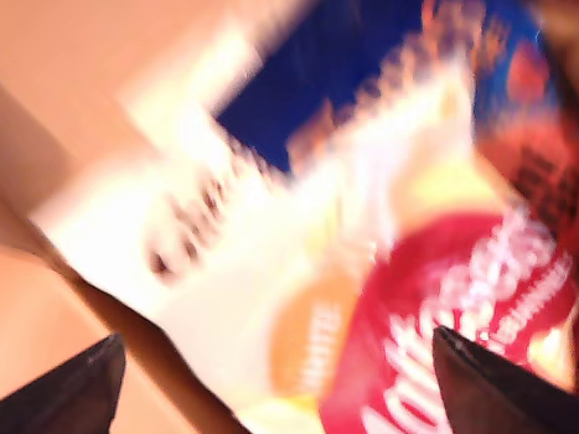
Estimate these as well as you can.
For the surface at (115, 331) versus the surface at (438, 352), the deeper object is the surface at (115, 331).
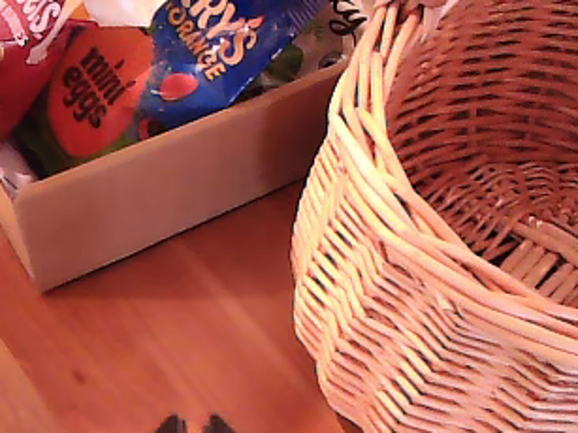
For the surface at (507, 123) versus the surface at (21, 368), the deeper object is the surface at (507, 123).
